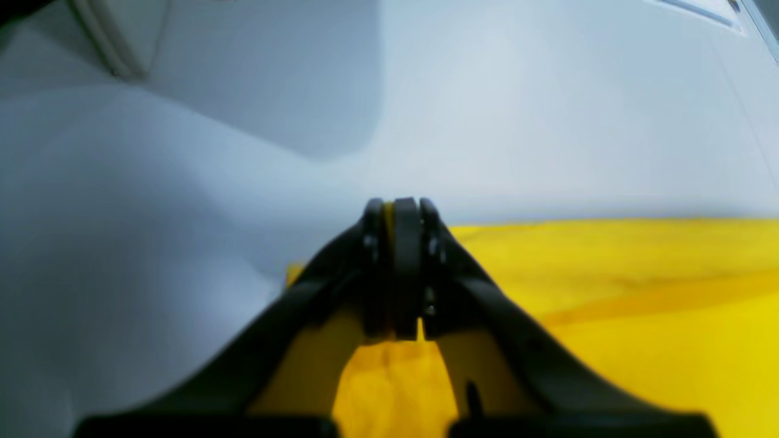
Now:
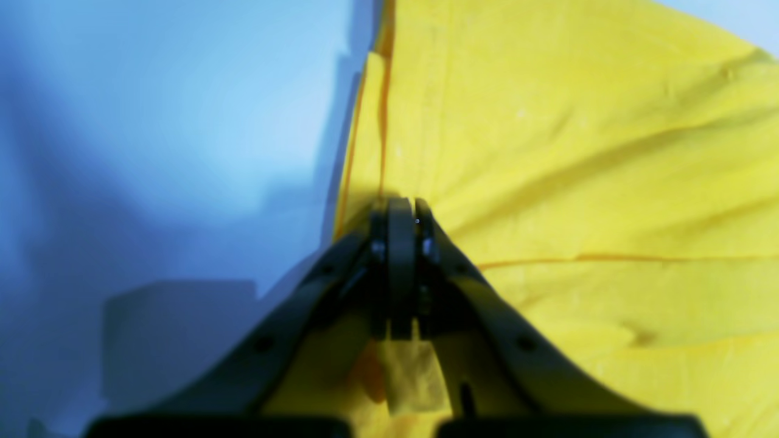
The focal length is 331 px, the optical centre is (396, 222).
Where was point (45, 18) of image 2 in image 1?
[159, 278]
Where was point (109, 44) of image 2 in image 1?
[194, 287]
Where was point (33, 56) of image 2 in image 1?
[150, 298]
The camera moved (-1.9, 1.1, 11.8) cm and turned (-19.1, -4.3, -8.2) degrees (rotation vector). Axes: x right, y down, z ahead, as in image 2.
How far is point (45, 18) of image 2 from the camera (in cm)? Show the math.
In image 1: (159, 278)
Lens distortion: too large to triangulate
Depth ~ 11.2 cm
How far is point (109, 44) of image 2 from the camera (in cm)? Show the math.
In image 1: (194, 287)
Lens distortion: small
With the camera's turn undone = (194, 287) rotated by (19.1, 4.3, 8.2) degrees = (227, 149)
Parallax in x = 227 - 109 = 118 px
Pixels from centre = 227 - 396 = -169 px
Depth = (focal length * move right - pixels from centre * move ahead) / parallax = (331 * (-1.9) - (-169) * 11.8) / 118 = (-628.9 - (-1994.2)) / 118 = 1365.3 / 118 = 11.6 cm
